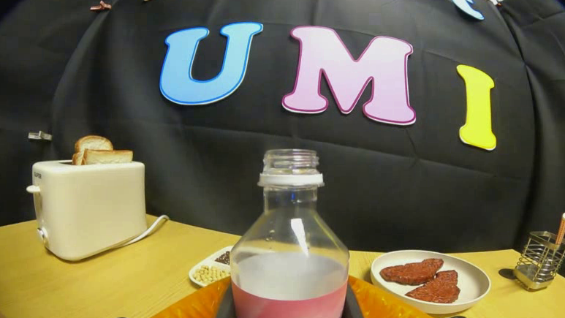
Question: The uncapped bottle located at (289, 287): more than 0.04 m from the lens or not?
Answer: yes

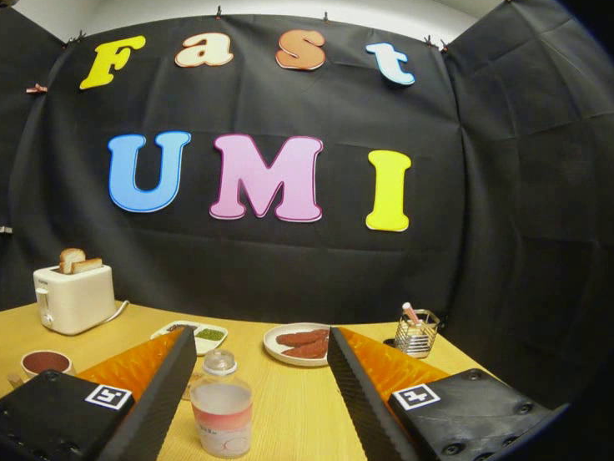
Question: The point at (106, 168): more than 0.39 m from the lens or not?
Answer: yes

